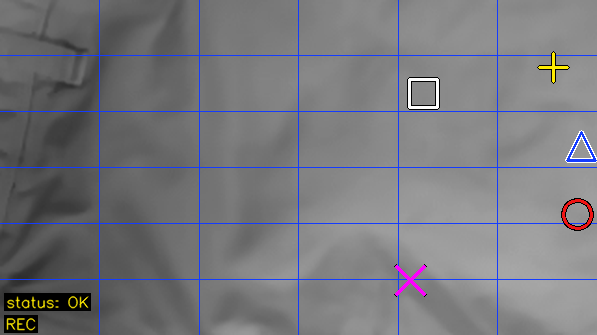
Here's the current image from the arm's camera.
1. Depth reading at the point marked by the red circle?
Somewhere near 10.9 inches.
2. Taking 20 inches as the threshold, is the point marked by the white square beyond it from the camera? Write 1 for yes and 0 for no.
0
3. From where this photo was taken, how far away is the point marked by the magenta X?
Roughly 10.3 inches.
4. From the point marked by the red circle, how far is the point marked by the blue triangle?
Roughly 1.2 inches in a straight line.
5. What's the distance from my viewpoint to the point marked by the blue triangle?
The point marked by the blue triangle sits about 10.7 inches away.
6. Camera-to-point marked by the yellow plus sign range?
The depth is 10.5 inches.
